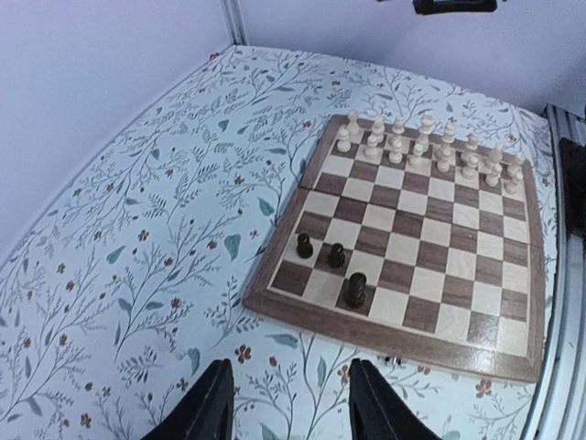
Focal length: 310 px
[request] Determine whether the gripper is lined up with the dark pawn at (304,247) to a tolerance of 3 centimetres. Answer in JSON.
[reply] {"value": false}
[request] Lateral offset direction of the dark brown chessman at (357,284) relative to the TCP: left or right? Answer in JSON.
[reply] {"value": "right"}
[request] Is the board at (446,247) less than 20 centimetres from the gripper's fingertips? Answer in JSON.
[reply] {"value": false}
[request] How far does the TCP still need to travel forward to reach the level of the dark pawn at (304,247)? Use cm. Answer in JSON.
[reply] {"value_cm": 17.9}
